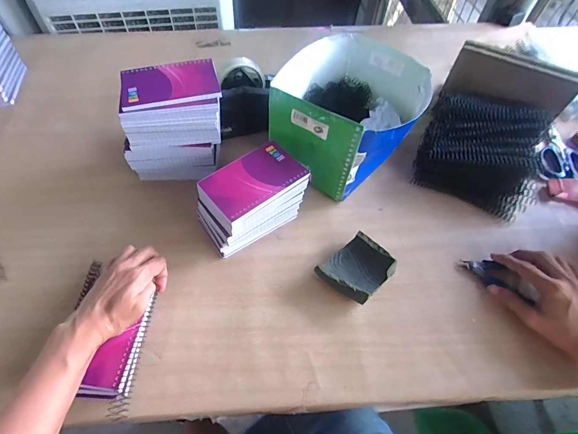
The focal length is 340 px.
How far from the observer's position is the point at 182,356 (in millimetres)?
405

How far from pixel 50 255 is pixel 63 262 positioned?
2.3 centimetres

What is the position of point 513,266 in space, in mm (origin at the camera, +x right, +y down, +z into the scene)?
(303, 67, 480)

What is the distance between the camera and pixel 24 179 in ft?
1.82

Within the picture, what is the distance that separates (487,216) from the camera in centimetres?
56.5

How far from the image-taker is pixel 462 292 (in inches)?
18.95

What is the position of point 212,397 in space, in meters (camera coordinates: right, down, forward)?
(-0.089, 0.207, 0.381)

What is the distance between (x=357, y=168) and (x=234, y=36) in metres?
0.57

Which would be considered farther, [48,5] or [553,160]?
[48,5]

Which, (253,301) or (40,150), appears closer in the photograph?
(253,301)

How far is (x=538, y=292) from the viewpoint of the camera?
0.45 meters

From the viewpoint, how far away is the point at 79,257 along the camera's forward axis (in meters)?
0.49

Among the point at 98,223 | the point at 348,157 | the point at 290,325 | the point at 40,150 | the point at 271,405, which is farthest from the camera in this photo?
the point at 40,150

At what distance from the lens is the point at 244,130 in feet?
2.01

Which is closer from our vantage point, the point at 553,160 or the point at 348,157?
the point at 348,157

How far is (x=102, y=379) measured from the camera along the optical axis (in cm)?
37.5

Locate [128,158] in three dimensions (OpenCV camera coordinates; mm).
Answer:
(-249, -91, 501)

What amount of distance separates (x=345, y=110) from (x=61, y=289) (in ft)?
1.81

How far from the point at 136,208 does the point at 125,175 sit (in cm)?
6.6

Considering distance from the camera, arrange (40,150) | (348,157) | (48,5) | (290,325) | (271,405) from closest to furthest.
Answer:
(271,405) < (290,325) < (348,157) < (40,150) < (48,5)

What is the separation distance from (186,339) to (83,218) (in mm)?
281

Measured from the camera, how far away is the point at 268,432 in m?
0.58

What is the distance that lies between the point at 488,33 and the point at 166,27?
0.82 metres
